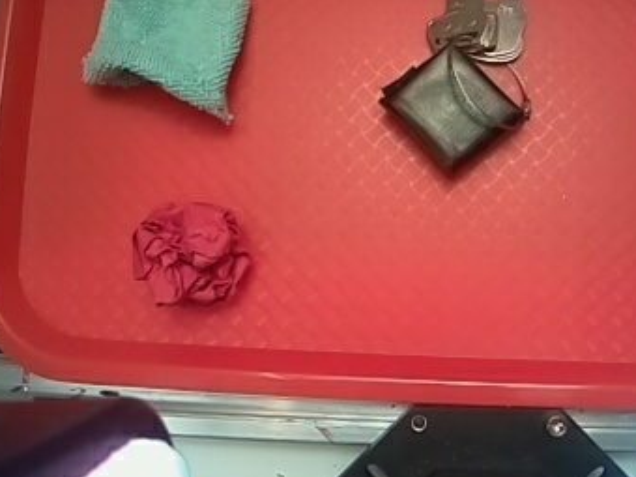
Prompt: The spot at pixel (618, 384) and the spot at pixel (324, 32): which one is nearer to the camera?
Response: spot at pixel (618, 384)

Prompt: Give the depth of the pale light-blue terry cloth located at (165, 2) relative to the camera. (in metres) Just the number.
Response: 0.306

Prompt: Estimate the camera's range to the spot at pixel (161, 393). (in metres) Just the number.
Response: 0.303

Prompt: Give me the depth of the crumpled red fabric wad located at (193, 251). (in metres) Just the number.
Response: 0.266

